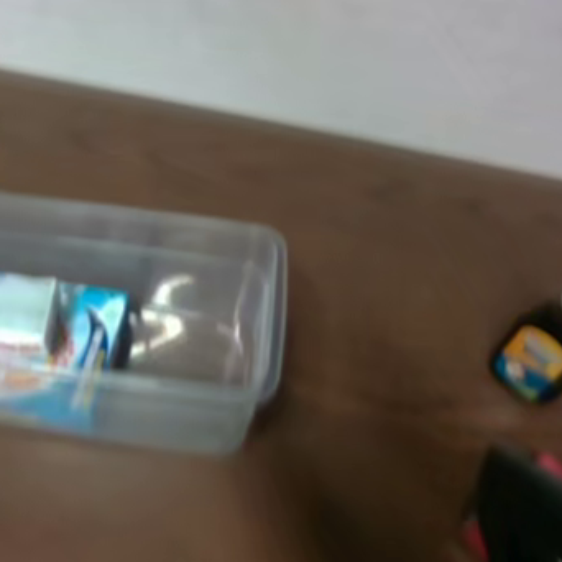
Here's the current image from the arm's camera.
the container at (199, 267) approach depth from the fingertips (mm) = 285
the container sideways correction (mm) = 10 left
